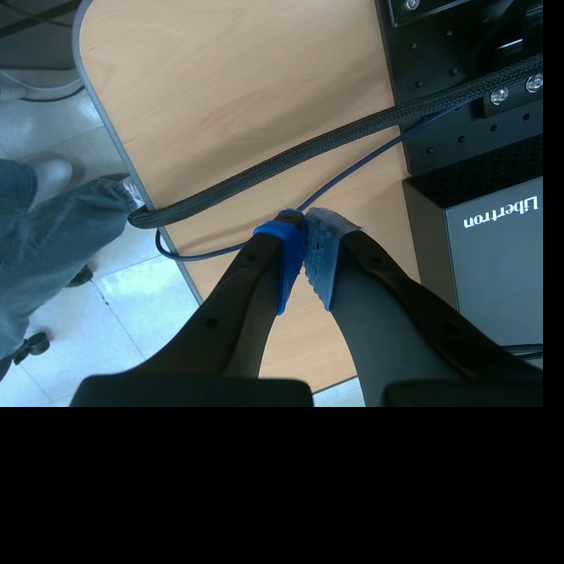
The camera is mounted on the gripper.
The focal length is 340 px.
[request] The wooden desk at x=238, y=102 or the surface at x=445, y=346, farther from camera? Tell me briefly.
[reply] The wooden desk at x=238, y=102, I'd say.
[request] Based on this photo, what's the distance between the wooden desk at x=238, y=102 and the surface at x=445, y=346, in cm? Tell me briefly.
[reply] My estimate is 26.1 centimetres.
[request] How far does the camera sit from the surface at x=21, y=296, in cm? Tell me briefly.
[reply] The camera is 66.5 centimetres from the surface at x=21, y=296.
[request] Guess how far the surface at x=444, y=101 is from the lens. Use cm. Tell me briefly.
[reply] 25.6 centimetres, roughly.
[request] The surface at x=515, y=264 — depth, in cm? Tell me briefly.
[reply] The depth is 27.1 centimetres.
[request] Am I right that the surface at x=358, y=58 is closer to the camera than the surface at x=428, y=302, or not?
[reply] No
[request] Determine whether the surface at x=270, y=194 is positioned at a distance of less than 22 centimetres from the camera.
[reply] No
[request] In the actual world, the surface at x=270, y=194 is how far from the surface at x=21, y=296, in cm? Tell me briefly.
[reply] About 64.2 centimetres.
